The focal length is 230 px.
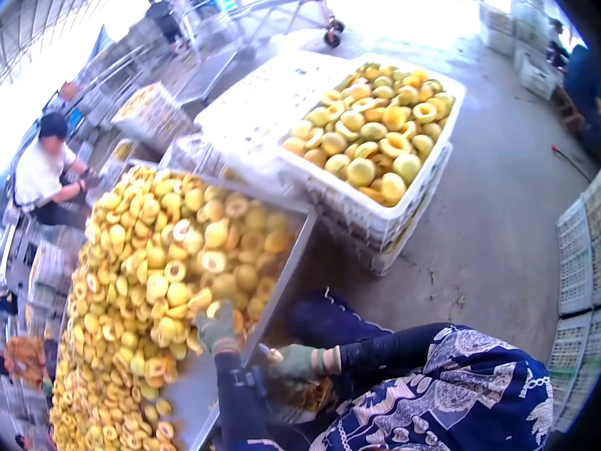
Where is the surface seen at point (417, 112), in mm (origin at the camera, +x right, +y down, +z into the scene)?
(298, -276, 471)

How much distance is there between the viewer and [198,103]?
5.176 ft

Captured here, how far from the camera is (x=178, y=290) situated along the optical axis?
0.527m

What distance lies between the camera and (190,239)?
1.840ft

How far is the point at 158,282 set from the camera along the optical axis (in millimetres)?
500

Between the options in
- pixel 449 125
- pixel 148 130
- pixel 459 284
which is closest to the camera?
pixel 449 125

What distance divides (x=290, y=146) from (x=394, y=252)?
0.409 m

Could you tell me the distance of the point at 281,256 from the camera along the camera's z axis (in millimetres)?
569

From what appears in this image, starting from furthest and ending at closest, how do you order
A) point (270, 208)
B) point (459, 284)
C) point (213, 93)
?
point (213, 93) → point (459, 284) → point (270, 208)

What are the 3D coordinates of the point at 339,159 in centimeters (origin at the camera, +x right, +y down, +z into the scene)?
(8.2, -13.5, 46.0)

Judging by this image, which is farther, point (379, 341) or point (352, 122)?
point (352, 122)

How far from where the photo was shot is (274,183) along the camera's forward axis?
0.718 meters

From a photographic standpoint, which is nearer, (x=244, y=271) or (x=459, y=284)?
(x=244, y=271)

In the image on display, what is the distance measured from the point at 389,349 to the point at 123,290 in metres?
0.721

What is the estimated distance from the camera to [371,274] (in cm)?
86.6

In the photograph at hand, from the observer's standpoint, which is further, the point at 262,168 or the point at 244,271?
the point at 262,168

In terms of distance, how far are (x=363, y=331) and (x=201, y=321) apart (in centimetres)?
34.6

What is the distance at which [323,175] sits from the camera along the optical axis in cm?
48.0

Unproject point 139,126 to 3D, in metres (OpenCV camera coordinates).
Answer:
(-1.093, -0.692, 1.194)

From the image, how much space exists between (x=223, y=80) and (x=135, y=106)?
0.888 metres

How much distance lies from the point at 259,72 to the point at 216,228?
614 millimetres

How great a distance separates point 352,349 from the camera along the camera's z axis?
13.65 inches

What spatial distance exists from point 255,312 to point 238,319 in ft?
0.150
